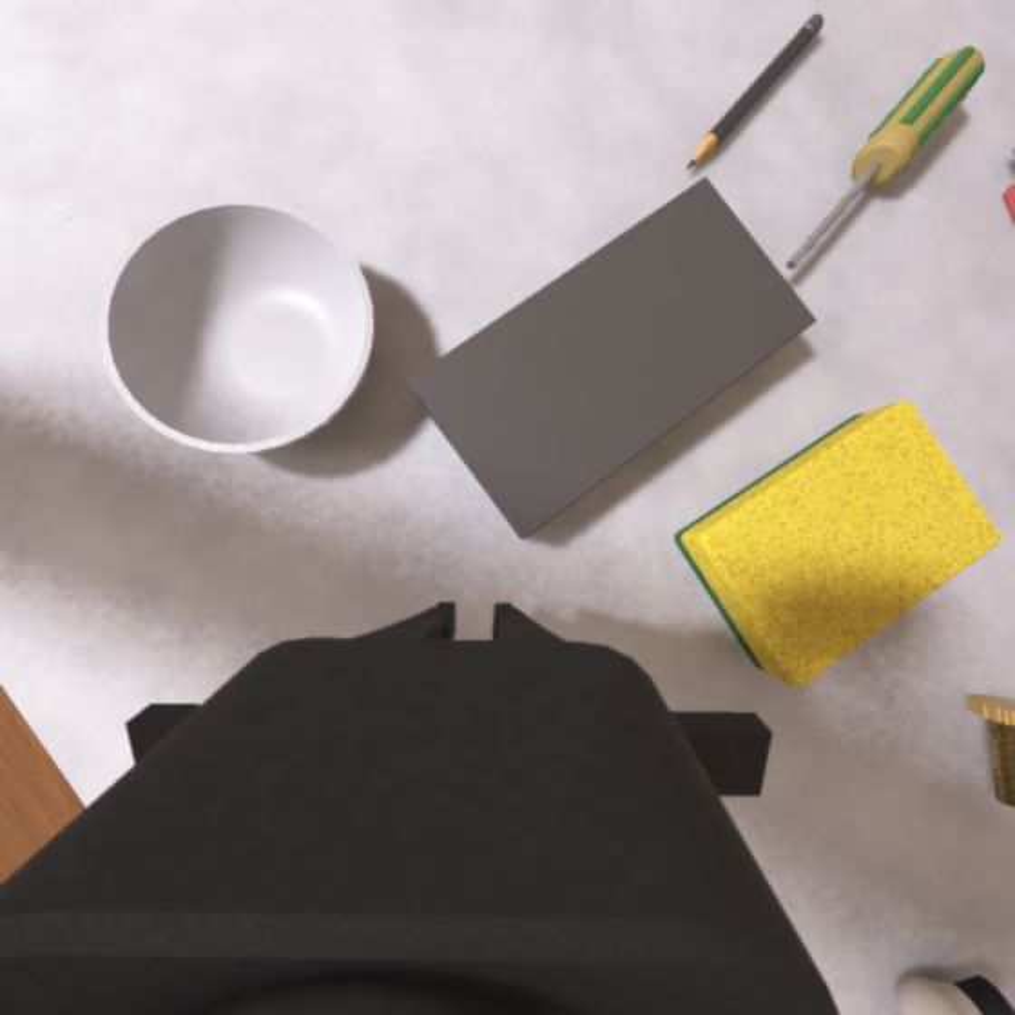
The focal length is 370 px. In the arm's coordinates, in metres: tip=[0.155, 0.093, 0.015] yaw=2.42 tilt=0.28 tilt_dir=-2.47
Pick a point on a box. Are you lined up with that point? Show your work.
Box: pixel (609, 356)
Spot straight below the gripper: (478, 594)
Gap right in the image ≈ 0.052 m
Gap up in the image ≈ 0.102 m
Image right, in the arm's axes = (cos(yaw), sin(yaw)) = (cos(2.42), sin(2.42)) = (-0.751, 0.661)
Image up, in the arm's axes = (-sin(yaw), cos(yaw)) = (-0.661, -0.751)
Move = gap right * image right + gap up * image up = 0.052 * (-0.751, 0.661) + 0.102 * (-0.661, -0.751) = (-0.106, -0.042) m
New position = tip + move = (0.155, 0.093) + (-0.106, -0.042) = (0.049, 0.051) m
Length of the move = sqrt((-0.106)^2 + (-0.042)^2) = 0.114 m
Lined up (within 0.02 m)? 0.114 >= 0.02, so no
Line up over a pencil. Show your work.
Pencil: pixel (758, 87)
Spot straight below the gripper: (478, 594)
Gap right in the image ≈ 0.132 m
Gap up in the image ≈ 0.249 m
Image right, in the arm's axes = (cos(yaw), sin(yaw)) = (cos(2.42), sin(2.42)) = (-0.751, 0.661)
Image up, in the arm's axes = (-sin(yaw), cos(yaw)) = (-0.661, -0.751)
Move = gap right * image right + gap up * image up = 0.132 * (-0.751, 0.661) + 0.249 * (-0.661, -0.751) = (-0.264, -0.100) m
New position = tip + move = (0.155, 0.093) + (-0.264, -0.100) = (-0.109, -0.007) m
Length of the move = sqrt((-0.264)^2 + (-0.100)^2) = 0.282 m
Lined up already (within 0.02 m)? 0.282 >= 0.02, so no
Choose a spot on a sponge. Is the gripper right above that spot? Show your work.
Sponge: pixel (838, 542)
Spot straight below the gripper: (478, 594)
Gap right in the image ≈ 0.148 m
Gap up in the image ≈ 0.027 m
Image right, in the arm's axes = (cos(yaw), sin(yaw)) = (cos(2.42), sin(2.42)) = (-0.751, 0.661)
Image up, in the arm's axes = (-sin(yaw), cos(yaw)) = (-0.661, -0.751)
Move = gap right * image right + gap up * image up = 0.148 * (-0.751, 0.661) + 0.027 * (-0.661, -0.751) = (-0.129, 0.078) m
New position = tip + move = (0.155, 0.093) + (-0.129, 0.078) = (0.026, 0.171) m
Length of the move = sqrt((-0.129)^2 + 0.078^2) = 0.151 m
Lined up (within 0.02 m)? 0.151 >= 0.02, so no
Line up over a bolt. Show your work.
Bolt: pixel (1001, 742)
Spot straight below the gripper: (478, 594)
Gap right in the image ≈ 0.233 m
Gap up in the image ≈ -0.061 m
Image right, in the arm's axes = (cos(yaw), sin(yaw)) = (cos(2.42), sin(2.42)) = (-0.751, 0.661)
Image up, in the arm's axes = (-sin(yaw), cos(yaw)) = (-0.661, -0.751)
Move = gap right * image right + gap up * image up = 0.233 * (-0.751, 0.661) + (-0.061) * (-0.661, -0.751) = (-0.135, 0.200) m
New position = tip + move = (0.155, 0.093) + (-0.135, 0.200) = (0.020, 0.293) m
Length of the move = sqrt((-0.135)^2 + 0.200^2) = 0.241 m
Lined up already (within 0.02 m)? 0.241 >= 0.02, so no
